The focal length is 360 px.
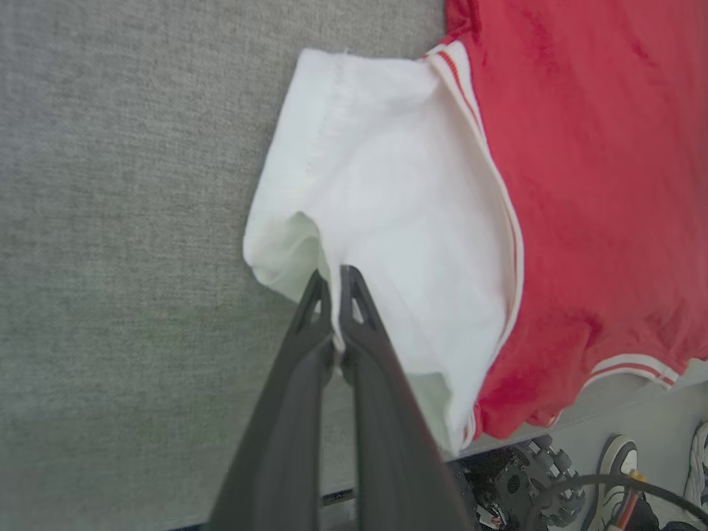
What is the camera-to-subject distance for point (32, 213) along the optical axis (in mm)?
84

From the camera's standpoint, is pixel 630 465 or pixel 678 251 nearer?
pixel 678 251

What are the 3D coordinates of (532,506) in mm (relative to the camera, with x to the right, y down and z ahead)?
(215, 292, 454)

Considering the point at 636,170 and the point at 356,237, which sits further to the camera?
the point at 636,170

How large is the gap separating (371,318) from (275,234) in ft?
0.14

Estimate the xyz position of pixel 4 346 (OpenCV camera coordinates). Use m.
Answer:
(-0.093, 0.022, 0.086)

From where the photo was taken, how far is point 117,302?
0.10 meters

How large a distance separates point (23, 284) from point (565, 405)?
225mm

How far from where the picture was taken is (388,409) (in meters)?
0.07

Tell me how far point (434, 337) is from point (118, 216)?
11.3cm

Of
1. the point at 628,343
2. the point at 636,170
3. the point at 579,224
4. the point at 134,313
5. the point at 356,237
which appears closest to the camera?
the point at 134,313

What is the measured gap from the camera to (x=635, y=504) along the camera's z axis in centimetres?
71.4

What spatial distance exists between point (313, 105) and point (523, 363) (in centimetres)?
14.9

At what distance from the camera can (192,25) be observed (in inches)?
3.78

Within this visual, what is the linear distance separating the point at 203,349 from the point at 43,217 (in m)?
0.06

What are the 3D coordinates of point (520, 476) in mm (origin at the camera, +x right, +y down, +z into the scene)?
(203, 260, 461)

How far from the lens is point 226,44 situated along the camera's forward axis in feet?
0.33

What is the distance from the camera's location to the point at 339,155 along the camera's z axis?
0.12 m

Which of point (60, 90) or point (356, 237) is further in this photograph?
point (356, 237)

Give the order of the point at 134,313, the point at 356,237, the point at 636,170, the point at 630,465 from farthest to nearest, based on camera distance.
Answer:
the point at 630,465 → the point at 636,170 → the point at 356,237 → the point at 134,313

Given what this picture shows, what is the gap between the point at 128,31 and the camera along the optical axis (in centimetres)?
8.8

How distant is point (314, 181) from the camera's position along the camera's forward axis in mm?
114

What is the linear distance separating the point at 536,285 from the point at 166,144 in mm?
160
